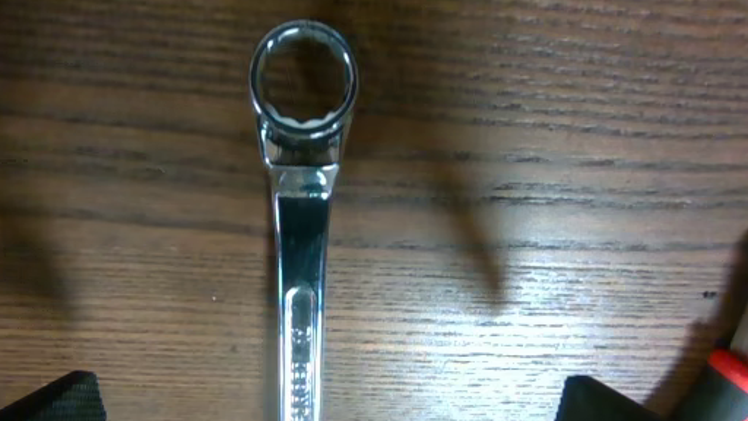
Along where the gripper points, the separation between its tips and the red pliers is 11 mm.
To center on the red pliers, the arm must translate right.
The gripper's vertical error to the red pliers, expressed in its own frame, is 14 mm down.
